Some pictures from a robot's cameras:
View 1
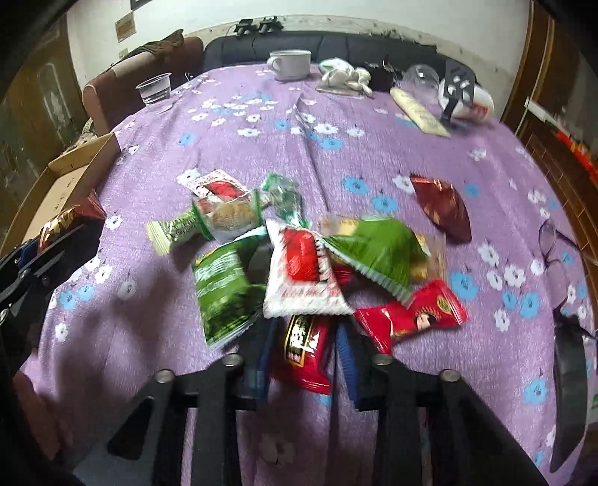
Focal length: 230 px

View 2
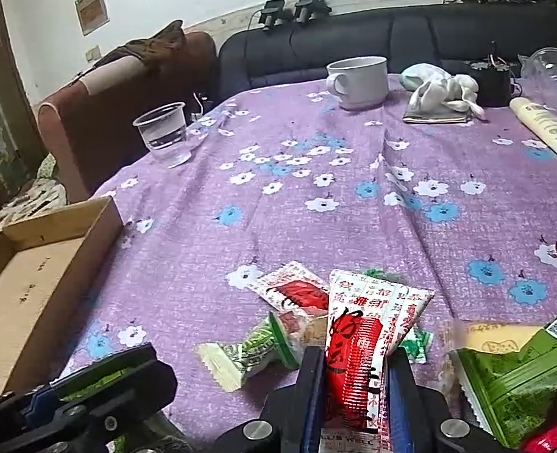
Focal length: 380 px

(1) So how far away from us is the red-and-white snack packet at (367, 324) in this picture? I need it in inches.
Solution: It's 4.4 inches away.
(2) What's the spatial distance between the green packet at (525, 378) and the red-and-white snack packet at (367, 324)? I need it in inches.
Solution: ~2.7 inches
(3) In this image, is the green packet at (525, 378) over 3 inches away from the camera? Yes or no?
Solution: yes
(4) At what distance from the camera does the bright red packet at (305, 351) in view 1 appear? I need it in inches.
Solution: It's about 3.9 inches away.
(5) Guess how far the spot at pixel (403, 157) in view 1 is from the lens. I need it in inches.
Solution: It's 8.5 inches away.
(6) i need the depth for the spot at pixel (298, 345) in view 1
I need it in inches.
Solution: Depth: 4.0 inches.
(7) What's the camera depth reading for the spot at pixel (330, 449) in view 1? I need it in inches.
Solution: Roughly 3.4 inches from the viewpoint.
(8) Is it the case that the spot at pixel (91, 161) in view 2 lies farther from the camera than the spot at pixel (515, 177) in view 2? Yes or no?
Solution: yes
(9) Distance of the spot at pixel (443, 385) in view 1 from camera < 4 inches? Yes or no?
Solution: yes
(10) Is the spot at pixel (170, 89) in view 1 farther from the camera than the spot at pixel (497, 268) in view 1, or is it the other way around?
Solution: It's the spot at pixel (170, 89) in view 1.
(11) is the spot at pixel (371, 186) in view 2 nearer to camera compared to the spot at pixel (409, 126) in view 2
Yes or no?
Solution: yes
